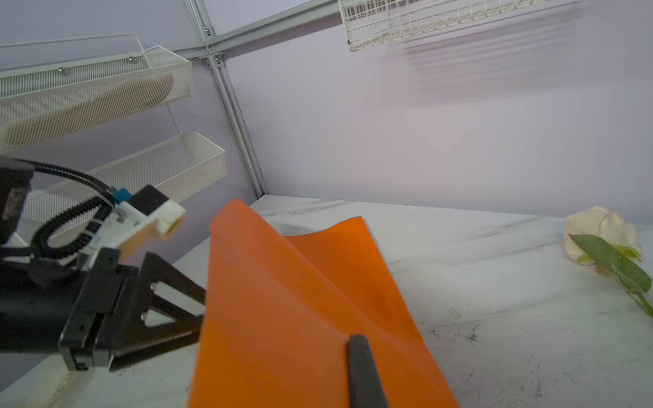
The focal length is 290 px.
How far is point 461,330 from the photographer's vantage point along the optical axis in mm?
342

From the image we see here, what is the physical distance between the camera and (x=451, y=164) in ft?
1.76

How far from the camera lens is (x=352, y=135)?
24.87 inches

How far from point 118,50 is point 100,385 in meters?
0.55

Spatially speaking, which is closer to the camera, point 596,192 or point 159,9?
point 596,192

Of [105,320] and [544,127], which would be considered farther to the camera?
[544,127]

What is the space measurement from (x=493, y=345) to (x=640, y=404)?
0.12 m

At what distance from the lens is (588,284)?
1.123 feet

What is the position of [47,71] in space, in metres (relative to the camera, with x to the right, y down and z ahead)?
(-0.458, -0.206, 0.498)

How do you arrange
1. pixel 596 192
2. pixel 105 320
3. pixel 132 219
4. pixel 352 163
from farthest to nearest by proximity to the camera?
pixel 352 163, pixel 596 192, pixel 132 219, pixel 105 320

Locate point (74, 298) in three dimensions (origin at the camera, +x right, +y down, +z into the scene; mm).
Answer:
(-183, 64, 226)

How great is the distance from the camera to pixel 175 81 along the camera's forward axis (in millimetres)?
540

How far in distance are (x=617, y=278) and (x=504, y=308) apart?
121 mm

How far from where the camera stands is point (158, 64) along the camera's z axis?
58.3 centimetres

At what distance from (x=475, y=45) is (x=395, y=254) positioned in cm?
34.1

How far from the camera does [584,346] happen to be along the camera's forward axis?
0.29m

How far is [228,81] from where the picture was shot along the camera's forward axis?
761 millimetres

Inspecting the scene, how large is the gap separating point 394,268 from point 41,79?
0.64m

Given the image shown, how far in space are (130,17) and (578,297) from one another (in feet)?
2.89

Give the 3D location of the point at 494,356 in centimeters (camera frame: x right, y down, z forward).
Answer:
(18.3, 15.4, 30.7)

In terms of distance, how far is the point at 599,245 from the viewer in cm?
31.6

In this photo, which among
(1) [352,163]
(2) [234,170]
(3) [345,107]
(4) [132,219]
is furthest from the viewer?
(2) [234,170]

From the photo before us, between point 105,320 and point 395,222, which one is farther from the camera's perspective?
point 395,222
